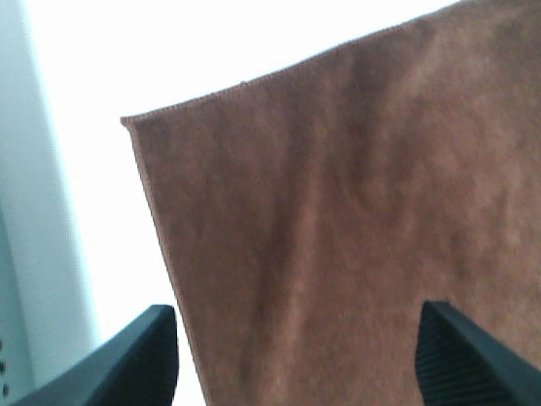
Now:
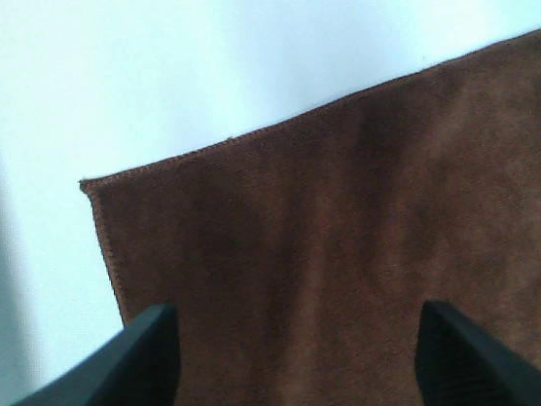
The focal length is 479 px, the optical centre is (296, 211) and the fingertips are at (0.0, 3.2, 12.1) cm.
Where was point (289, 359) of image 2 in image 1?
[293, 261]
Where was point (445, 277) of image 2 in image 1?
[422, 196]
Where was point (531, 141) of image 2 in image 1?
[494, 81]
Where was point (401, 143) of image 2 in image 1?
[384, 83]
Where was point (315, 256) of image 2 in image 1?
[314, 177]
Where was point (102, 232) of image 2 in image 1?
[140, 158]
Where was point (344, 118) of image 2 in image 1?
[338, 62]
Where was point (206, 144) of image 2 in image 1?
[222, 88]
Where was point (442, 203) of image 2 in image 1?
[419, 134]
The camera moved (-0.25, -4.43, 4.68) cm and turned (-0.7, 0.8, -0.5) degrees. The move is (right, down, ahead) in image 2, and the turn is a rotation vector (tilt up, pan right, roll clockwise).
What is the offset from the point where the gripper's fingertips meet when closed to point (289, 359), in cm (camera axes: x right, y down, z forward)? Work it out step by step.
In image 1: (293, 261)
Lens distortion: small
With the camera's turn undone = (293, 261) rotated by (0.7, -0.8, 0.5) degrees = (286, 255)
Parallax in y = 255 - 359 = -104 px
Pixels from centre = 255 - 211 = 44 px
Depth = (focal length * move down - pixels from centre * move ahead) / parallax = (479 * (-4.43) - 44 * 4.68) / (-104) = (-2121.97 - 205.92) / (-104) = -2327.89 / (-104) = 22.4 cm
Right of the camera = (x - centre x) * depth / focal length = (289 - 296) * 22.4 / 479 = -0.3 cm
Down from the camera = (y - centre y) * depth / focal length = (359 - 211) * 22.4 / 479 = 6.9 cm
Offset = (right, down, depth) - fingertips = (-0.3, 6.9, 22.4) - (0.0, 3.2, 12.1) = (-0.3, 3.7, 10.3) cm
Is that point where the fingertips would close? no
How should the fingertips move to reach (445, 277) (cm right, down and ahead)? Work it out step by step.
In image 1: (422, 196)
Lens distortion: small
With the camera's turn undone = (422, 196) rotated by (0.7, -0.8, 0.5) degrees = (415, 191)
Parallax in y = 191 - 277 = -86 px
Pixels from centre = 191 - 211 = -20 px
Depth = (focal length * move down - pixels from centre * move ahead) / parallax = (479 * (-4.43) - (-20) * 4.68) / (-86) = (-2121.97 - (-93.6)) / (-86) = -2028.37 / (-86) = 23.6 cm
Right of the camera = (x - centre x) * depth / focal length = (445 - 296) * 23.6 / 479 = 7.3 cm
Down from the camera = (y - centre y) * depth / focal length = (277 - 211) * 23.6 / 479 = 3.3 cm
Offset = (right, down, depth) - fingertips = (7.3, 3.3, 23.6) - (0.0, 3.2, 12.1) = (7.3, 0.1, 11.5) cm
Is that point where the fingertips would close? no
